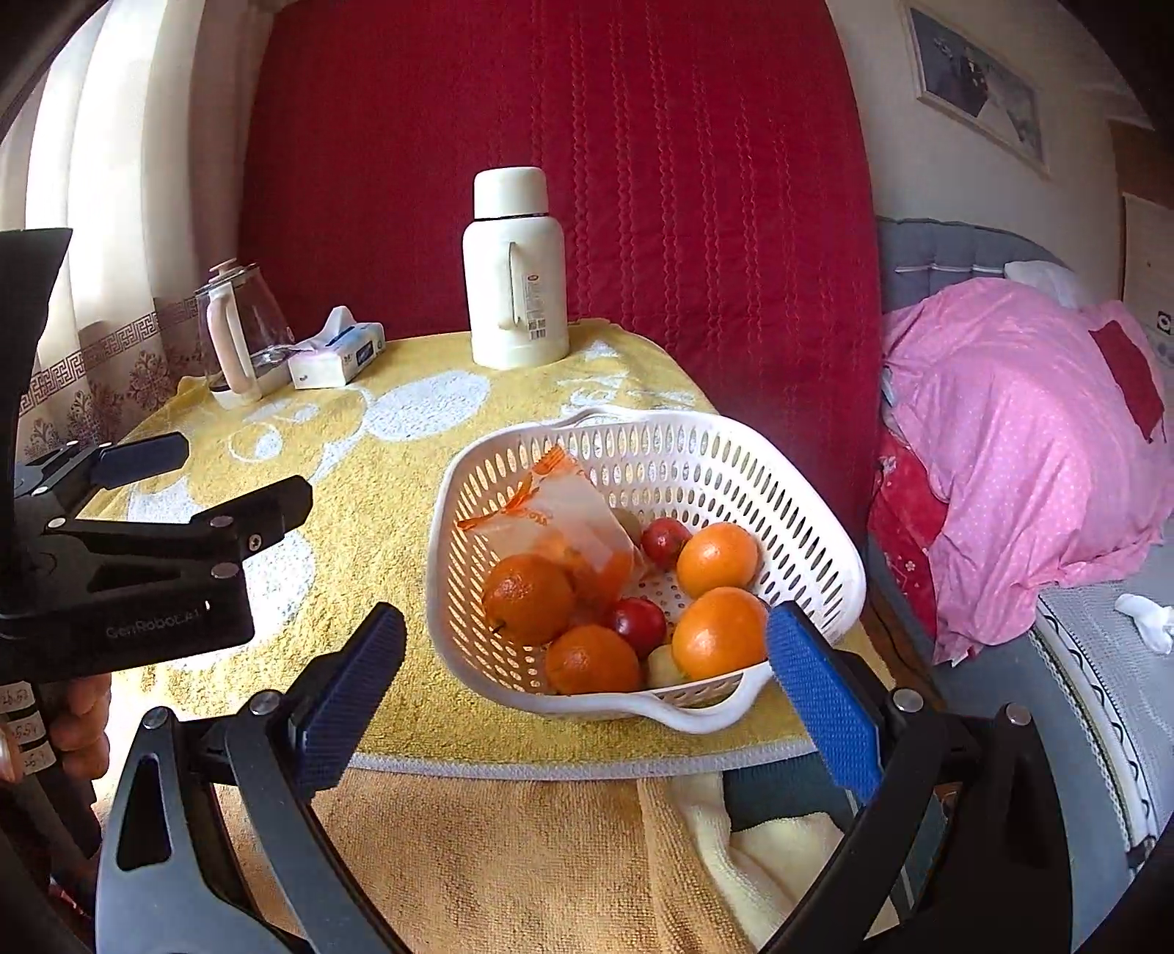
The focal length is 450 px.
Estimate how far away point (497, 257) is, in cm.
45.1
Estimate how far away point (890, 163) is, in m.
0.975
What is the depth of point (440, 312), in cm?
100.4
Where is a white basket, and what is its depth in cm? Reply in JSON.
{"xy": [695, 468], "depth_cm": 26.2}
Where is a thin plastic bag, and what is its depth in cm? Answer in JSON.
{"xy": [556, 518], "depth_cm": 20.4}
